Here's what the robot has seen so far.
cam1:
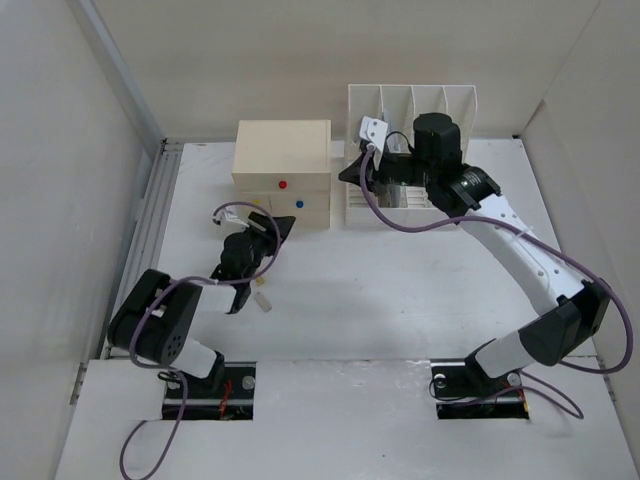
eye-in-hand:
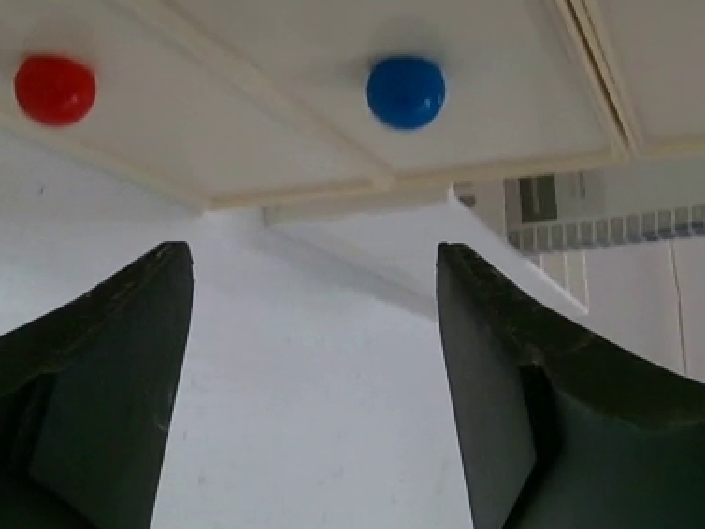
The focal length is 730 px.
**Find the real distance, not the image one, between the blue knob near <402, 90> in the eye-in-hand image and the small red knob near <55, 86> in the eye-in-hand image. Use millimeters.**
84 millimeters

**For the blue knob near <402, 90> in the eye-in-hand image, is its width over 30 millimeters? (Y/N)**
N

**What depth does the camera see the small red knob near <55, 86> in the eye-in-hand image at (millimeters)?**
178 millimeters

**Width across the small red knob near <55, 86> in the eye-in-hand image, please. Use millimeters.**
19 millimeters

